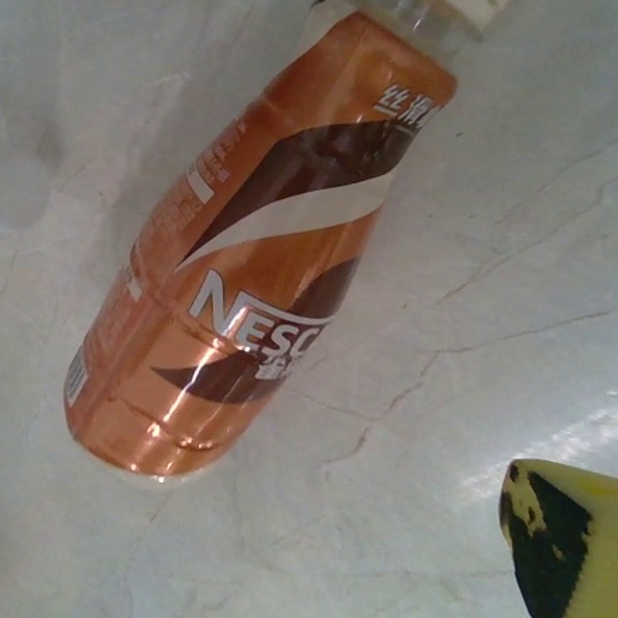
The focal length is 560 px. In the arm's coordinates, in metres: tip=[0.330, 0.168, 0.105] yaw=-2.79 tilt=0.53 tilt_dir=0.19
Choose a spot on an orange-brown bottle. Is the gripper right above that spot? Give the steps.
Orange-brown bottle: at (234, 278)
Spot straight below the gripper: (392, 298)
Gap right in the picture ≈ -0.023 m
Gap up in the picture ≈ 0.021 m
Picture right, in the arm's axes = (cos(yaw), sin(yaw)) = (cos(-2.79), sin(-2.79)) = (-0.939, -0.344)
Picture up, in the arm's axes = (-sin(yaw), cos(yaw)) = (0.344, -0.939)
Move = gap right * picture right + gap up * picture up = -0.023 * (-0.939, -0.344) + 0.021 * (0.344, -0.939) = (0.029, -0.012) m
Goal = tip + move = (0.330, 0.168) + (0.029, -0.012) = (0.359, 0.156) m
Distance to move = sqrt(0.029^2 + (-0.012)^2) = 0.031 m
Lined up (within 0.02 m)? 0.031 >= 0.02, so no
